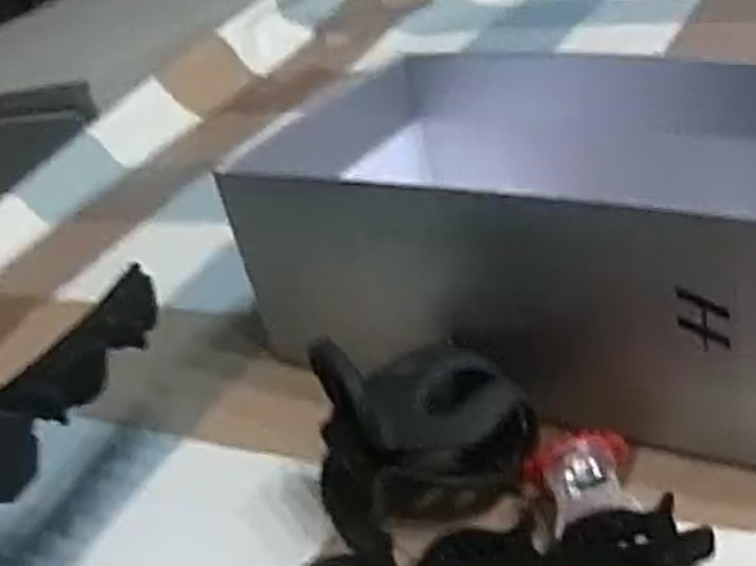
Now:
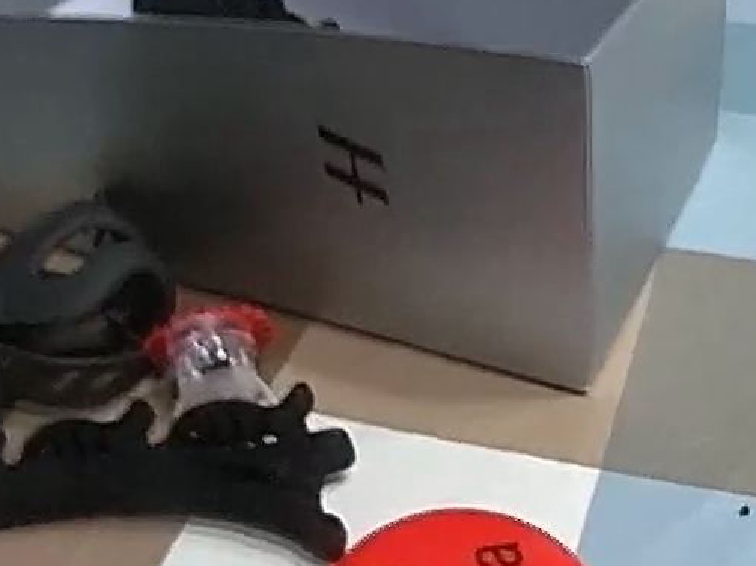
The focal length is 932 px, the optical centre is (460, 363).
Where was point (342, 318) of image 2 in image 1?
[666, 441]
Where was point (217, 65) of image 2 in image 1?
[585, 234]
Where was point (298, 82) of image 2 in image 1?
[660, 250]
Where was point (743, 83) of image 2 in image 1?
out of view
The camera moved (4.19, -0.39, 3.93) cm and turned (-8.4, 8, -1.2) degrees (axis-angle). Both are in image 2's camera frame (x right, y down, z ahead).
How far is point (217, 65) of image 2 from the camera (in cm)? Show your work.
In image 1: (585, 234)
Lens distortion: too large to triangulate
Depth by eye ≈ 15.1 cm
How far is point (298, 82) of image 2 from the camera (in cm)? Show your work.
In image 1: (660, 250)
Lens distortion: too large to triangulate
Depth by eye ≈ 14.5 cm
